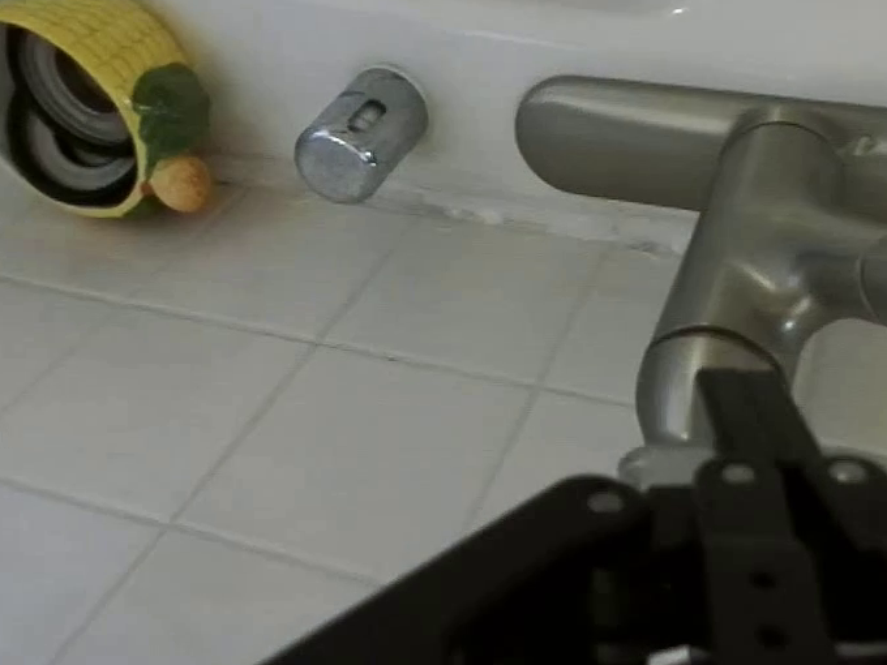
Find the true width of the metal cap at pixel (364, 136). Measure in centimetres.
Roughly 4.2 centimetres.
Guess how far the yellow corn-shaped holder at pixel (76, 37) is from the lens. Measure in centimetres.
Roughly 44.9 centimetres.
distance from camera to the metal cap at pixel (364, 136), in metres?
Roughly 0.438 metres.
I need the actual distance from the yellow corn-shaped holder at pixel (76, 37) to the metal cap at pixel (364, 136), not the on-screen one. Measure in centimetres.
Roughly 14.6 centimetres.
